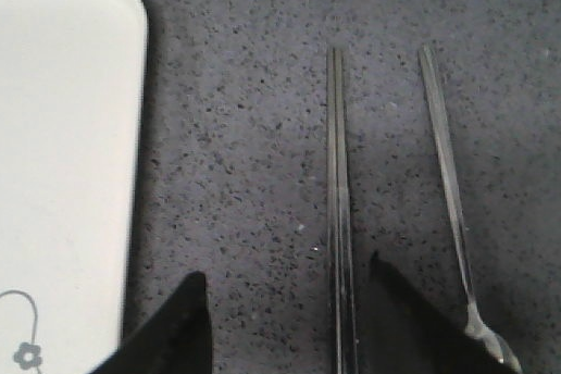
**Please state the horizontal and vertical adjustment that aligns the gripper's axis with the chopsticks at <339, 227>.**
24 mm to the right, 44 mm down.

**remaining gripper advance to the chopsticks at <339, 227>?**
121 mm.

